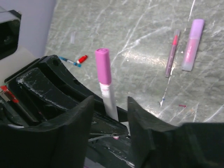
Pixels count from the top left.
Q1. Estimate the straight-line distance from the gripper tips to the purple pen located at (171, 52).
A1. about 25.7 centimetres

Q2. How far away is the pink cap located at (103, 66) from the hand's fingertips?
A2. about 4.4 centimetres

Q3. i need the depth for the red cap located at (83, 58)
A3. about 46.5 centimetres

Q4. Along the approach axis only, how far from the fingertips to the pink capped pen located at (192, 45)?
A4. about 18.5 centimetres

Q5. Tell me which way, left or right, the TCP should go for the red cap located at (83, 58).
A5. left

